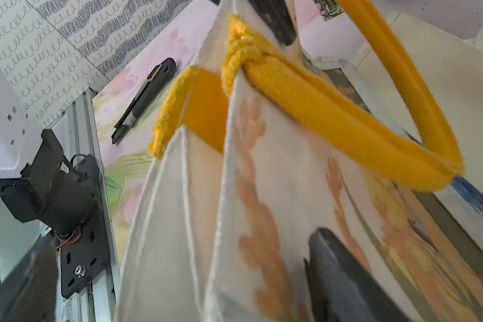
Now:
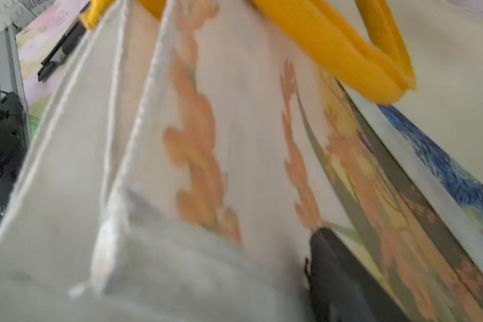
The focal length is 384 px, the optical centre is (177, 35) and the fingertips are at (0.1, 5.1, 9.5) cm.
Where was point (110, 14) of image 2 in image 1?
[171, 145]
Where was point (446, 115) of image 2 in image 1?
out of view
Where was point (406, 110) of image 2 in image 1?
[474, 180]
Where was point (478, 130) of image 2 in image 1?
out of view
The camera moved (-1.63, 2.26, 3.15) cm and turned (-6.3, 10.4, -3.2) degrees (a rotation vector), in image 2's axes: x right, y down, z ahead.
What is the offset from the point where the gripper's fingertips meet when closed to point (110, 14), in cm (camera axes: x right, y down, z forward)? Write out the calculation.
Same point in image 1: (171, 145)
Lens distortion: small, but non-square pixels can throw off triangulation
Depth ~ 9.5 cm
Right of the camera = (x - centre x) * depth / focal length = (110 - 177) * 9.5 / 384 = -1.7 cm
Down from the camera = (y - centre y) * depth / focal length = (14 - 35) * 9.5 / 384 = -0.5 cm
From the fingertips = (right, down, depth) - fingertips = (-1.7, -0.5, 9.5) - (0.1, 5.1, 9.5) = (-1.8, -5.6, 0.0) cm
Would closing now pinch that exact spot? no
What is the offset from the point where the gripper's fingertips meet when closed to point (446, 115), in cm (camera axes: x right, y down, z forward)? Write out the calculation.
Same point in image 1: out of view, so can't triangulate
Depth ~ 26.6 cm
Right of the camera ~ 18.6 cm
Down from the camera ~ 5.2 cm
From the fingertips = (right, down, depth) - fingertips = (18.6, 5.2, 26.6) - (0.1, 5.1, 9.5) = (18.5, 0.1, 17.1) cm
Would closing now pinch that exact spot? no
